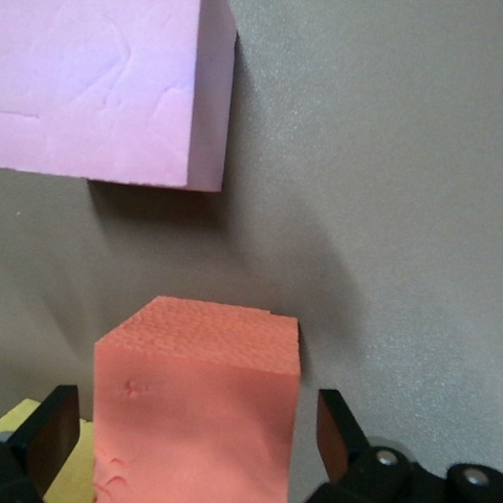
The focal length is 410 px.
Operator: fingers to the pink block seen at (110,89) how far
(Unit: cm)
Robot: I estimate 12.2cm.
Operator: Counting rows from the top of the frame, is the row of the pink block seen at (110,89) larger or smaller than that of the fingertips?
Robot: The row number is smaller for the pink block seen at (110,89).
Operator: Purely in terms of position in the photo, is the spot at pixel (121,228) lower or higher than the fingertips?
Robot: In the photo, the spot at pixel (121,228) appears higher than the fingertips.
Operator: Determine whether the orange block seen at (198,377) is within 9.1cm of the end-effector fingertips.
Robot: yes
